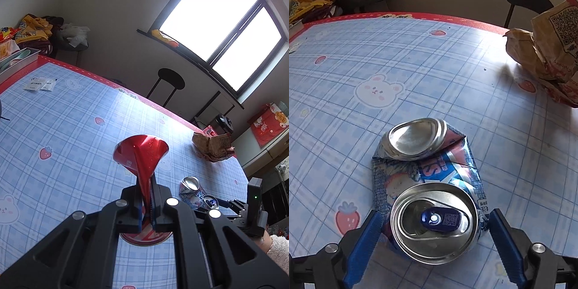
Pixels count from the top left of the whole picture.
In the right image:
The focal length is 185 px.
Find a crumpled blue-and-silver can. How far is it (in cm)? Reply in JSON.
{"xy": [427, 191], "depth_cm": 12.0}
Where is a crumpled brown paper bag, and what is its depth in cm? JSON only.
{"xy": [563, 53], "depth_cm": 11.7}
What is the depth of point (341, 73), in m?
0.228
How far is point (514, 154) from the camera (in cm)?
16.1
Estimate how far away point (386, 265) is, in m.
0.125
